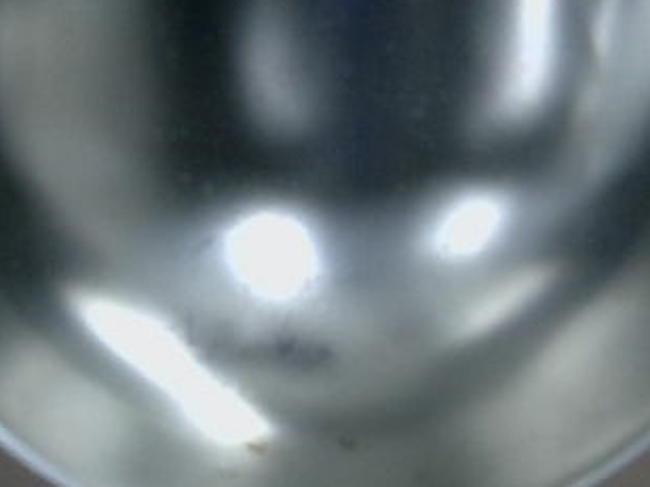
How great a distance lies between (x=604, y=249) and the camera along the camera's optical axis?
0.138 meters

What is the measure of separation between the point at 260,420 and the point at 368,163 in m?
0.040

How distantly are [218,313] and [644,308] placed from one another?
0.186 ft

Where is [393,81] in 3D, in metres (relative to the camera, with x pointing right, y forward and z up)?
(0.009, 0.140, 0.022)

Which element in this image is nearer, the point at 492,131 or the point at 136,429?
the point at 136,429

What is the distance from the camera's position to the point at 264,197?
0.136 meters

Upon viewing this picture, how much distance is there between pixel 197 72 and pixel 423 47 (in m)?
0.031

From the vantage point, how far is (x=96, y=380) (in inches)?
4.70

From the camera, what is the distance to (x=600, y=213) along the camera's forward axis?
140mm

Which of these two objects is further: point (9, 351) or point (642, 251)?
point (642, 251)

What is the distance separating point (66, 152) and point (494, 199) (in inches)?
2.33

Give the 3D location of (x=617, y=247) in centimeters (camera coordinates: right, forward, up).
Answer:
(3.9, 13.8, -0.1)

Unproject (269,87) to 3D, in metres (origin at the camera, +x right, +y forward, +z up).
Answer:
(-0.008, 0.138, 0.021)

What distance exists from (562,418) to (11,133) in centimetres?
8.0

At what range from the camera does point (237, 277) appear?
0.434ft

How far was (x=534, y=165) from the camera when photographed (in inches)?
5.55

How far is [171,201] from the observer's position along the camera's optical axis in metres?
0.133

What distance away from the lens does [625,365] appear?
13.1cm

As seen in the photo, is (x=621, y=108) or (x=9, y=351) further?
(x=621, y=108)

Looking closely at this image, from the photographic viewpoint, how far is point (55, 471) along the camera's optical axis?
0.351 feet

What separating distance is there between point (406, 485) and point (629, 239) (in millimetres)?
48
